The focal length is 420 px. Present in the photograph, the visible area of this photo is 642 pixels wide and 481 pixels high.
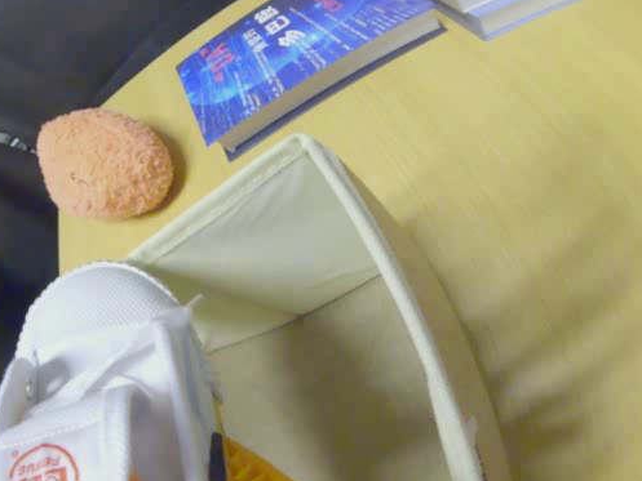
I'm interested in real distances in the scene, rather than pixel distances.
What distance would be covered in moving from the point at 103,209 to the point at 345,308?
0.277 m

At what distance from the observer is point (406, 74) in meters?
0.364

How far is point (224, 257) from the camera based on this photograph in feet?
0.677

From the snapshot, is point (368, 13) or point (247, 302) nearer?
point (247, 302)

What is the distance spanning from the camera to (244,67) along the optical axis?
410 millimetres

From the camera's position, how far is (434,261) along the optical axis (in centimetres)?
29.8

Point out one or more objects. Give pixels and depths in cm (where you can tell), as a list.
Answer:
- white sneaker (93, 410)
- yellow wooden table (565, 230)
- fuzzy orange ball (105, 163): 39.2 cm
- open cream fabric storage box (384, 346): 28.5 cm
- blue book (300, 49): 38.3 cm

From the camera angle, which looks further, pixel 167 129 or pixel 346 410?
pixel 167 129

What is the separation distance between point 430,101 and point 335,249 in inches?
7.90

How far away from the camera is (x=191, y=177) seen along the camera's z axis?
0.442 m

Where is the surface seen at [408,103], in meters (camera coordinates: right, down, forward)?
(0.083, -0.136, 0.353)

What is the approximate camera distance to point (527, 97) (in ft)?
1.000

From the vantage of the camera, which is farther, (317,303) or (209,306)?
(317,303)

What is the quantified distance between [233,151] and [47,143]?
0.224 metres

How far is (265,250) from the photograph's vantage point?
0.214 metres

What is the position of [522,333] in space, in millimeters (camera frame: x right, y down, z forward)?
(138, 63, 254)

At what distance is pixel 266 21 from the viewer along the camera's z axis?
16.88 inches

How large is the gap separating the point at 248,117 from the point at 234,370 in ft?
0.860
